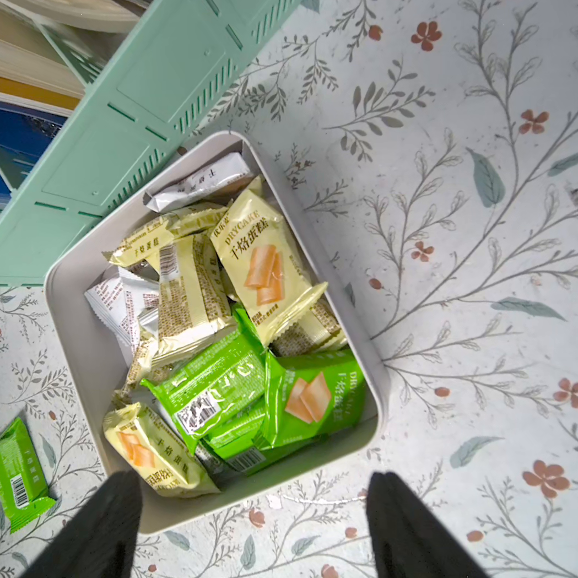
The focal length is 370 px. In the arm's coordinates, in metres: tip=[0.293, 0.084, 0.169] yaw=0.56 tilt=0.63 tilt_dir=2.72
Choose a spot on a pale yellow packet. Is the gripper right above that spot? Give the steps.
Pale yellow packet: at (275, 287)
Spot straight below the gripper: (345, 383)
Offset right in the picture ≈ -0.034 m
Offset up in the picture ≈ 0.052 m
Picture right, in the arm's axes = (cos(yaw), sin(yaw)) = (cos(0.56), sin(0.56)) = (0.847, 0.531)
Picture up, in the arm's axes = (-sin(yaw), cos(yaw)) = (-0.531, 0.847)
Move = offset right × picture right + offset up × picture up = -0.034 × (0.847, 0.531) + 0.052 × (-0.531, 0.847) = (-0.056, 0.026) m
New position = tip + move = (0.293, 0.084) + (-0.056, 0.026) = (0.237, 0.110) m
Distance to move = √((-0.056)² + 0.026²) = 0.062 m
Lined up (within 0.02 m)? 0.062 ≥ 0.02, so no
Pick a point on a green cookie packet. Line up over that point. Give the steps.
Green cookie packet: at (21, 485)
Spot straight below the gripper: (345, 383)
Offset right in the picture ≈ -0.291 m
Offset up in the picture ≈ -0.112 m
Picture right, in the arm's axes = (cos(yaw), sin(yaw)) = (cos(0.56), sin(0.56)) = (0.847, 0.531)
Picture up, in the arm's axes = (-sin(yaw), cos(yaw)) = (-0.531, 0.847)
Move = offset right × picture right + offset up × picture up = -0.291 × (0.847, 0.531) + (-0.112) × (-0.531, 0.847) = (-0.187, -0.249) m
New position = tip + move = (0.293, 0.084) + (-0.187, -0.249) = (0.106, -0.165) m
Distance to move = √((-0.187)² + (-0.249)²) = 0.311 m
Lined up before the move (within 0.02 m)? 0.311 ≥ 0.02, so no
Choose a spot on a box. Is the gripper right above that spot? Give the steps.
Box: at (98, 363)
Spot straight below the gripper: (345, 383)
Offset right in the picture ≈ -0.186 m
Offset up in the picture ≈ 0.000 m
Picture right, in the arm's axes = (cos(yaw), sin(yaw)) = (cos(0.56), sin(0.56)) = (0.847, 0.531)
Picture up, in the arm's axes = (-sin(yaw), cos(yaw)) = (-0.531, 0.847)
Move = offset right × picture right + offset up × picture up = -0.186 × (0.847, 0.531) + 0.000 × (-0.531, 0.847) = (-0.158, -0.099) m
New position = tip + move = (0.293, 0.084) + (-0.158, -0.099) = (0.135, -0.015) m
Distance to move = √((-0.158)² + (-0.099)²) = 0.186 m
Lined up (within 0.02 m)? 0.186 ≥ 0.02, so no
